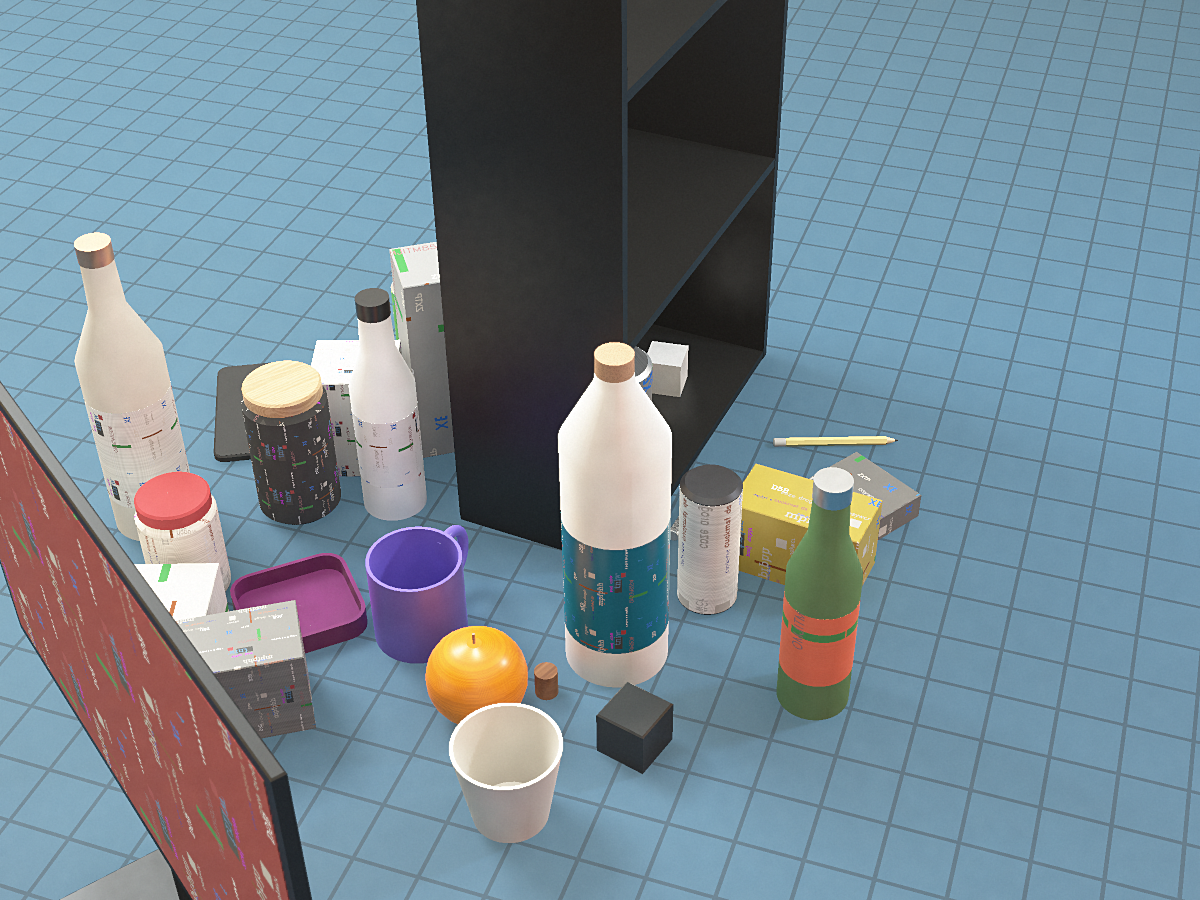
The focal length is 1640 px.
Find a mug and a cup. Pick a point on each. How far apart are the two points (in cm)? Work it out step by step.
Mug: at (421, 610), depth ≈ 136.4 cm
Cup: at (507, 760), depth ≈ 128.4 cm
Difference in the image plane ≈ 13.3 cm
Depth difference = 136.4 - 128.4 = 8.0 cm
Straight-line distance = √(difference in the image plane² + depth difference²) = √(13.3² + 8.0²) = 15.5 cm
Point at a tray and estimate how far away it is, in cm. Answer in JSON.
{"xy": [315, 595], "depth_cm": 146.5}
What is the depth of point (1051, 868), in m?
1.229
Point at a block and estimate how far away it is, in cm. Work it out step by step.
Pixel: (634, 727)
Edges: (616, 760), (651, 693)
Apparent span = √((651 - 616)² + (760 - 693)²) = 76 px
Real span ≈ 6.0 cm
Distance = focal length × real span / apparent span = 1640 × 6.0 / 76 = 129.5 cm
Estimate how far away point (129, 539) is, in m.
1.531
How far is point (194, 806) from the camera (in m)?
0.902
